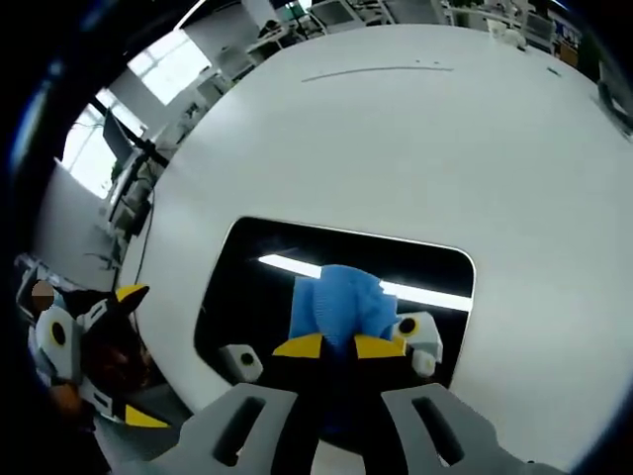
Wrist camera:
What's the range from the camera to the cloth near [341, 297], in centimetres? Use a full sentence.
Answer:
Looking through the camera, the cloth near [341, 297] is about 11.2 centimetres away.
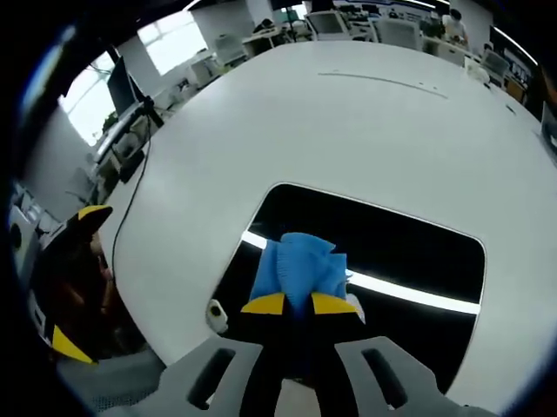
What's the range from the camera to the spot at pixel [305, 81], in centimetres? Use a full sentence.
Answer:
Looking through the camera, the spot at pixel [305, 81] is about 31.7 centimetres away.
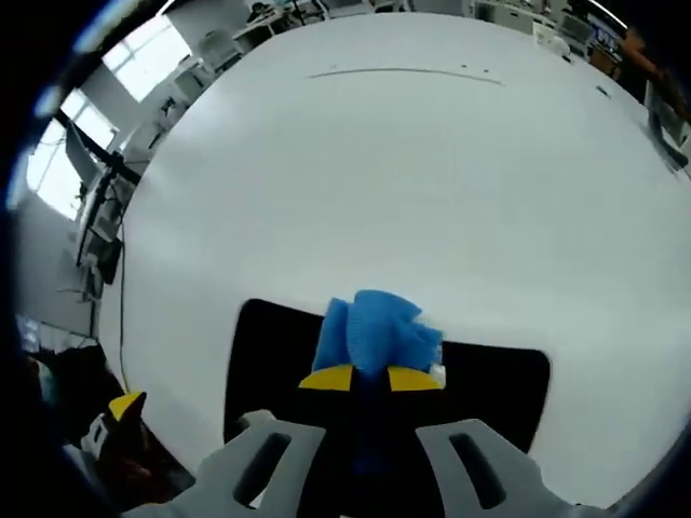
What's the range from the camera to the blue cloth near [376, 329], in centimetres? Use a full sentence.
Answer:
Looking through the camera, the blue cloth near [376, 329] is about 11.0 centimetres away.
